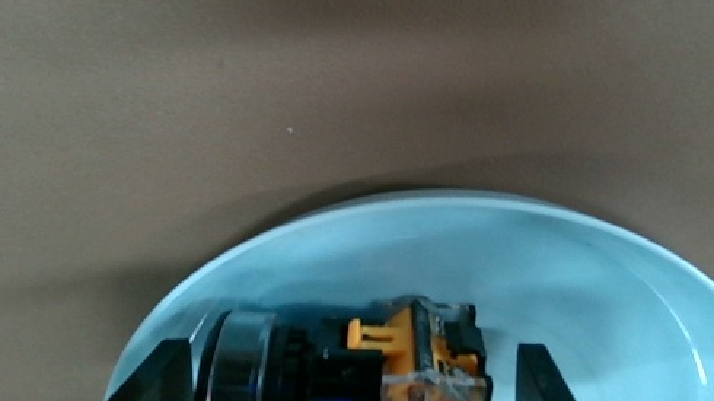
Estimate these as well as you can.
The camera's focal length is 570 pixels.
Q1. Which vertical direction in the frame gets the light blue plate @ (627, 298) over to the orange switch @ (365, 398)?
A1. down

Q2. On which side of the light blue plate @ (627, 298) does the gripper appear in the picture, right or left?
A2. left

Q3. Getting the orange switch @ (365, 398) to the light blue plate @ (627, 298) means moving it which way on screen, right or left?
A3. right

